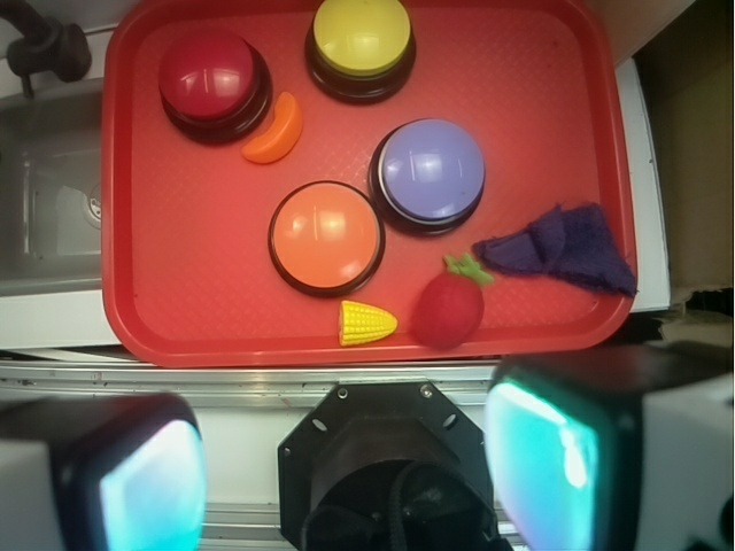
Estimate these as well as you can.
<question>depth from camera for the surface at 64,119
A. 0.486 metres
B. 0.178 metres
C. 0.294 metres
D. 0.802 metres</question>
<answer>C</answer>
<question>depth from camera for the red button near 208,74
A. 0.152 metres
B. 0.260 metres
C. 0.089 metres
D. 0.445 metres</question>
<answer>B</answer>
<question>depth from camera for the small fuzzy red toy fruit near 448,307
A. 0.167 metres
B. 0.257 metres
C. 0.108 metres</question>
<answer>B</answer>
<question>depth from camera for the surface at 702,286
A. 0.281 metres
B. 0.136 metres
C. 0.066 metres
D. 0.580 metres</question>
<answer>A</answer>
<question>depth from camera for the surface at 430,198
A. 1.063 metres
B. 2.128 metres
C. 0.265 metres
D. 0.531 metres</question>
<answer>C</answer>
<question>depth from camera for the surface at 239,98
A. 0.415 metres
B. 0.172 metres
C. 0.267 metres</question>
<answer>C</answer>
